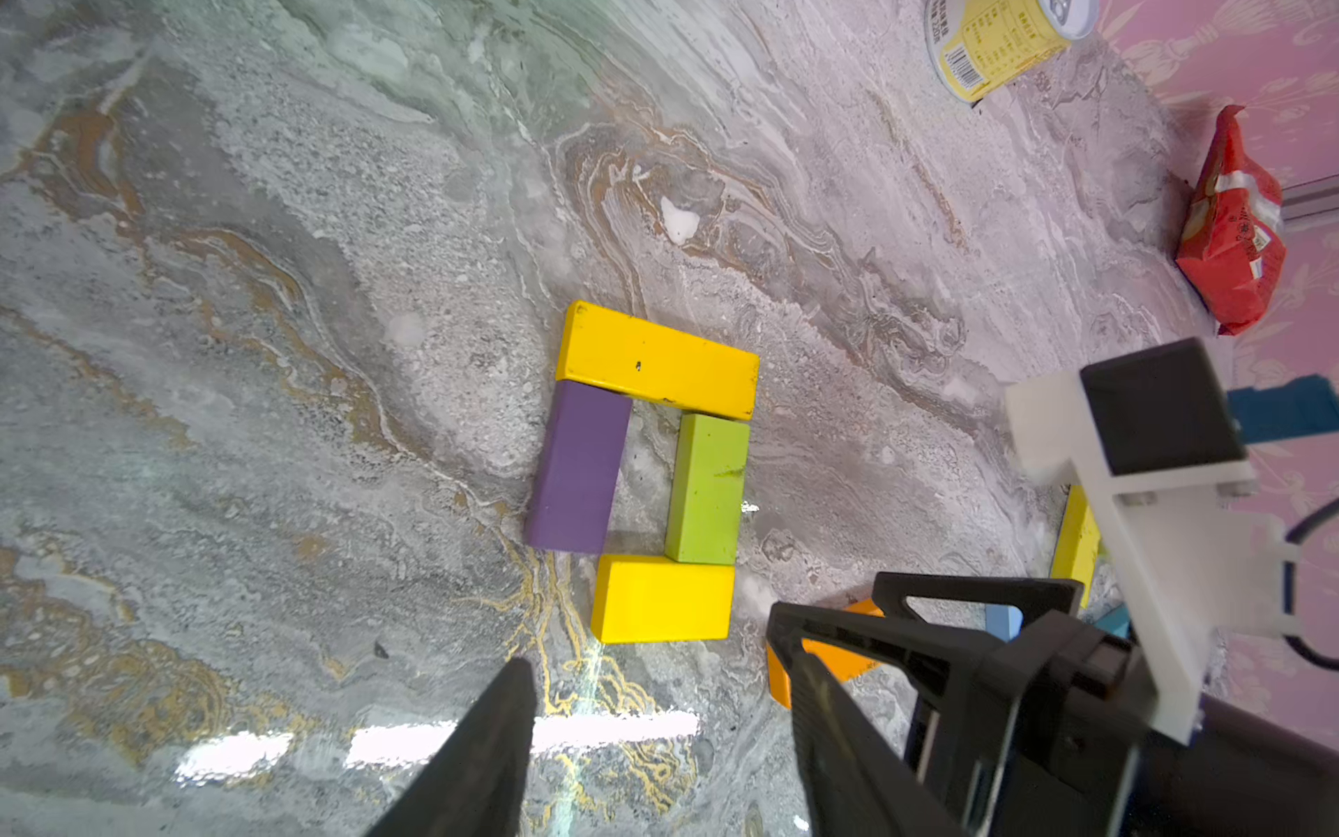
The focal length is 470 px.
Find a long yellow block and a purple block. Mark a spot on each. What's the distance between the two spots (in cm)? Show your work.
Long yellow block: pixel (630, 356), depth ≈ 19.2 cm
Purple block: pixel (588, 416), depth ≈ 18.3 cm
Difference in the image plane ≈ 2.8 cm
Depth difference = 19.2 - 18.3 = 0.9 cm
Total distance = sqrt(difference in the image plane^2 + depth difference^2) = sqrt(2.8^2 + 0.9^2) = 2.9 cm
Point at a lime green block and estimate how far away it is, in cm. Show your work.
Position in the image: (713, 440)
Opposite edges: (673, 486), (742, 494)
Span in the image = sqrt((742 - 673)^2 + (494 - 486)^2) = 69 px
True span ≈ 3.2 cm
Depth = focal length * true span / span in the image = 470 * 3.2 / 69 = 21.8 cm
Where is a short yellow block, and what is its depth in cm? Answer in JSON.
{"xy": [1081, 538], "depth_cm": 35.3}
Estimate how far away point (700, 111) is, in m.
0.228
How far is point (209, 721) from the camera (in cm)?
14.2
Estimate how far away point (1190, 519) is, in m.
0.126
